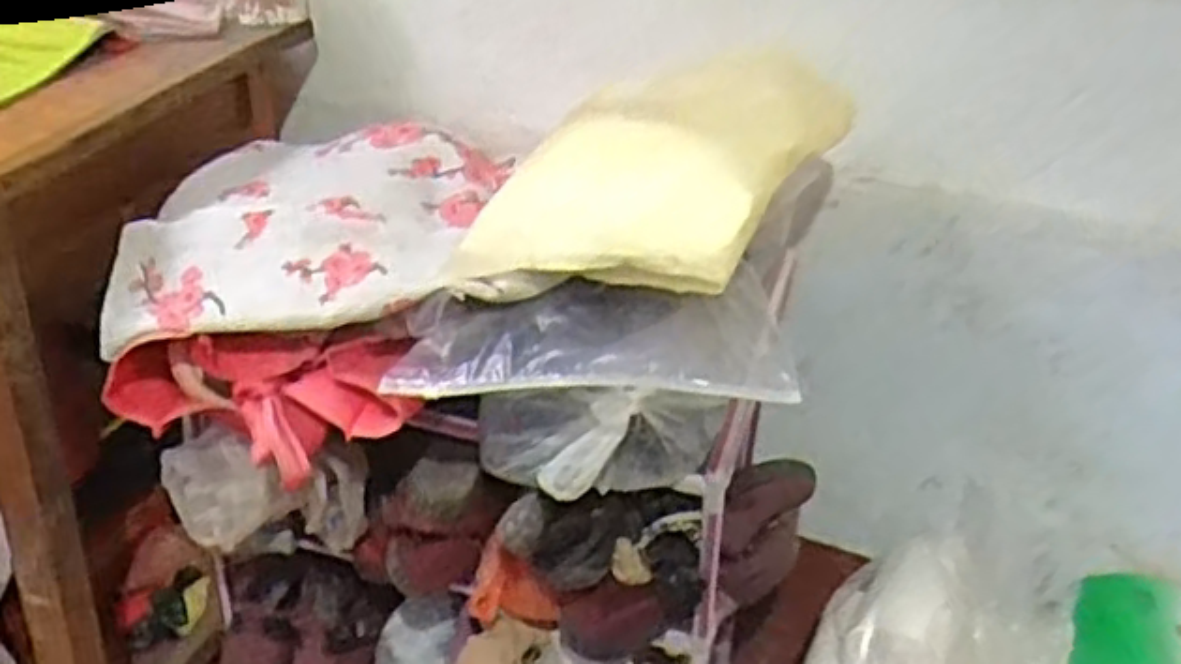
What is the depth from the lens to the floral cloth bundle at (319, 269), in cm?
94.1
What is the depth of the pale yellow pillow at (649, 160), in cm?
87.1
